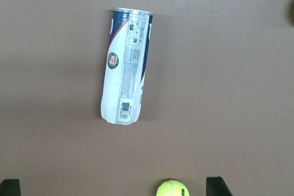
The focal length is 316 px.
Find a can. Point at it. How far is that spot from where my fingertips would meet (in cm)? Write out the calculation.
Where the fingertips would meet: pixel (113, 182), depth ≈ 16.4 cm
Can: pixel (128, 66), depth ≈ 55.6 cm
Forward = object depth − fingertip depth = 55.6 − 16.4 = 39.2 cm
Right of the fingertips ≈ 0.0 cm
Down from the fingertips ≈ -6.3 cm
Straight-line distance = √(forward² + right² + down²) = √(39.2² + 0.0² + (-6.3)²) = 39.7 cm
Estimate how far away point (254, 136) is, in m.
0.647
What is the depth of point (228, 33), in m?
0.615
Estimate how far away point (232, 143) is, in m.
0.649
